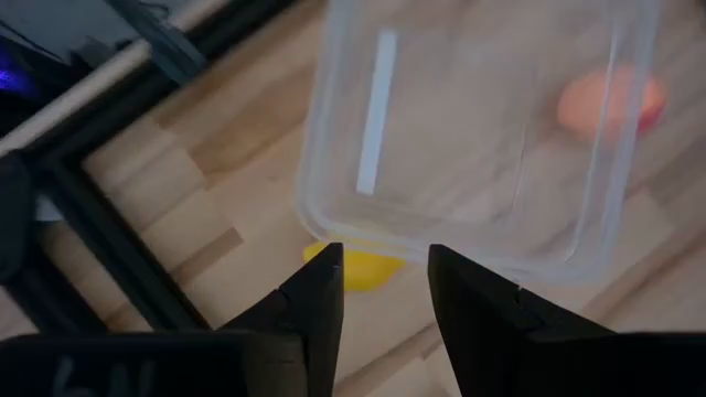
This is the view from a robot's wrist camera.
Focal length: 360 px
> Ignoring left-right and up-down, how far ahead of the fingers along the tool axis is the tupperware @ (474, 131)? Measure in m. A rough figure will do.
0.16
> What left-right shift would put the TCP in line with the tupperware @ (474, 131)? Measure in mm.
right 73
